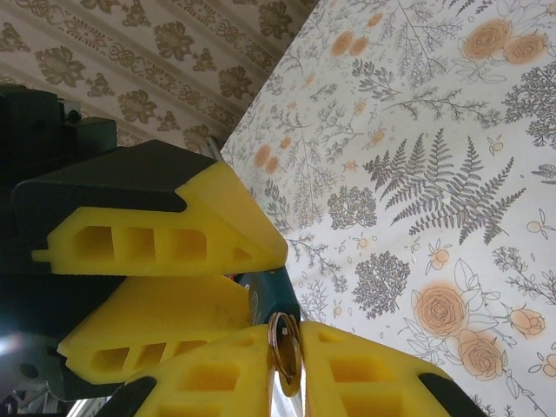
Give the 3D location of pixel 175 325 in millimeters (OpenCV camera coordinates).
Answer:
(-33, 37, 107)

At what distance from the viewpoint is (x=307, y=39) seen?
566 millimetres

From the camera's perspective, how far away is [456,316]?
0.255m

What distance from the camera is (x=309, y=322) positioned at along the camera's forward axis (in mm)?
87

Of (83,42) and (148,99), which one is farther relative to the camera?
(148,99)

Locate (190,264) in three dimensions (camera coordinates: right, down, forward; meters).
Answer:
(-0.025, 0.016, 0.094)

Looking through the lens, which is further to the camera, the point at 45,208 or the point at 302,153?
the point at 302,153

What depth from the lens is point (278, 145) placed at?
52.2cm

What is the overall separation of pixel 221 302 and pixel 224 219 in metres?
0.043

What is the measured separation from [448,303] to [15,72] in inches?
27.69

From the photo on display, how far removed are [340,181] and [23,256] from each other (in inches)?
13.49

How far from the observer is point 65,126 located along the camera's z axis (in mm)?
114

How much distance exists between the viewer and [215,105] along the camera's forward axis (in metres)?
0.702

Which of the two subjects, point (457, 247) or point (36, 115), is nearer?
point (36, 115)

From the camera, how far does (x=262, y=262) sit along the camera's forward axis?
99 mm

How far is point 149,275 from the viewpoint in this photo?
9.2cm

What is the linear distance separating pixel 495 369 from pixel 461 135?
0.622ft

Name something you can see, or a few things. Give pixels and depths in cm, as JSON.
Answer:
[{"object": "key", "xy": [285, 356], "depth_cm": 8.3}]
